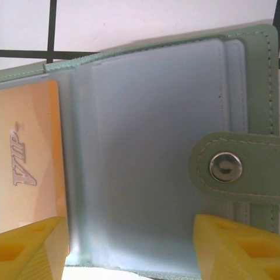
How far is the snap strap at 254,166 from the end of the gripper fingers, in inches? roughly 2.0 inches
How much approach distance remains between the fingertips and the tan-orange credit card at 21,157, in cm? roughly 3.4 centimetres
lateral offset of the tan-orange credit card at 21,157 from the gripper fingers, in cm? left by 5.6 centimetres
